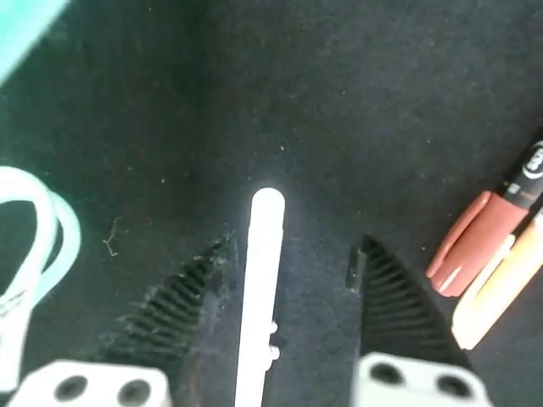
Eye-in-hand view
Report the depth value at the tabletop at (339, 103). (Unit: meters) ~0.125 m
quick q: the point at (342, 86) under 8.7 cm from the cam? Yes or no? no
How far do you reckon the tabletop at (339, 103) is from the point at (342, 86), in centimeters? ~0.5 cm
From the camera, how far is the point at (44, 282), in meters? ~0.153 m
